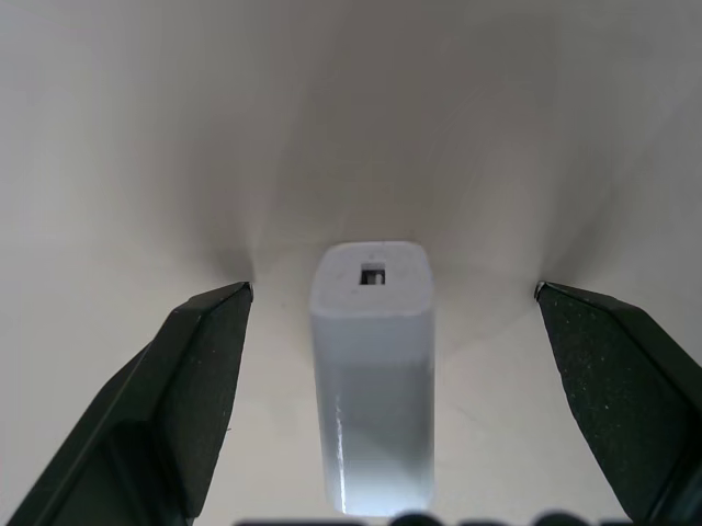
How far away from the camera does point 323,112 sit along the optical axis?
90 mm

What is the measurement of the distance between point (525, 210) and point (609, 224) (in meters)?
0.02

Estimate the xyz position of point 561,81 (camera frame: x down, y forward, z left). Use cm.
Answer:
(-3.7, 8.5, -4.2)

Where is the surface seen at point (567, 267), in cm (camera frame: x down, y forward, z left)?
(0.1, 10.2, -5.1)

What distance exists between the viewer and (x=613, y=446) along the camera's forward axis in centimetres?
7.4

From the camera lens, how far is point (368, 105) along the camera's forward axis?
89 millimetres

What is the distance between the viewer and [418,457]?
8.0 cm

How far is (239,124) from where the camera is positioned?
0.09m

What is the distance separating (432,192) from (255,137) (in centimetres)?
4.1

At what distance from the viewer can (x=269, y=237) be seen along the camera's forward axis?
0.10 m

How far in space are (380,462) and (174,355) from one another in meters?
0.04

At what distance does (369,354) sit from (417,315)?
0.01m

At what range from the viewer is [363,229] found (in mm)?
101

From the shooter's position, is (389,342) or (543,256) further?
(543,256)

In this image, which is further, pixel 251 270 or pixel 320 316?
pixel 251 270

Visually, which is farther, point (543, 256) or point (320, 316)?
point (543, 256)

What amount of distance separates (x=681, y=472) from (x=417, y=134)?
73mm

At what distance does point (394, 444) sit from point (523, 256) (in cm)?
5.3

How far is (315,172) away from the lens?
9.6 centimetres

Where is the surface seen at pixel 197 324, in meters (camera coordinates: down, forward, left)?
(0.010, 0.072, 0.026)

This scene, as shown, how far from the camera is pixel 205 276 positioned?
0.354ft
